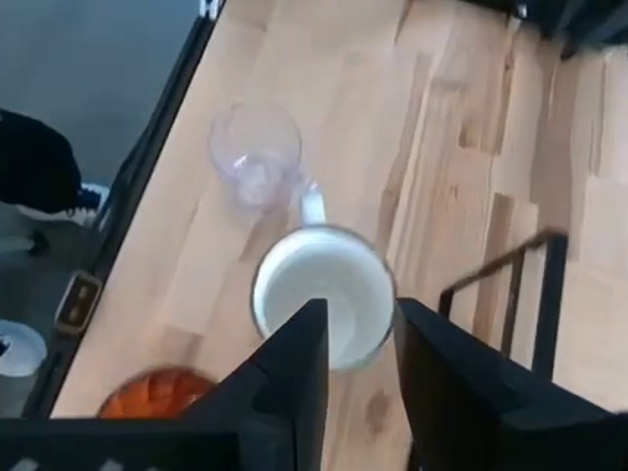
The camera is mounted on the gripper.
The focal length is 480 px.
Pushing the cup to the mug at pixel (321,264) moves it, in depth from the camera, closer
Sideways direction for the cup to reach alignment with the gripper, in image terms: right.
The cup is the target; the vertical direction the mug needs to travel in the image is up.
In image coordinates, the gripper lies on the following side of the mug: right.
